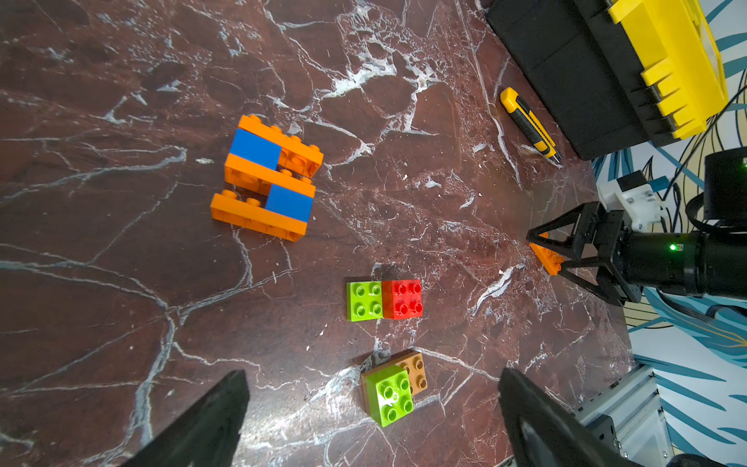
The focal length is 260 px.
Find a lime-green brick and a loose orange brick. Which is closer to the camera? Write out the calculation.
Lime-green brick: at (363, 301), depth ≈ 23.5 cm
Loose orange brick: at (548, 259), depth ≈ 39.0 cm
Compare the depths: 23.5 < 39.0
Answer: lime-green brick
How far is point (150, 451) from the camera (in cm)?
6.0
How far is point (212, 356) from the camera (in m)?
0.18
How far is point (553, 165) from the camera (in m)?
0.47
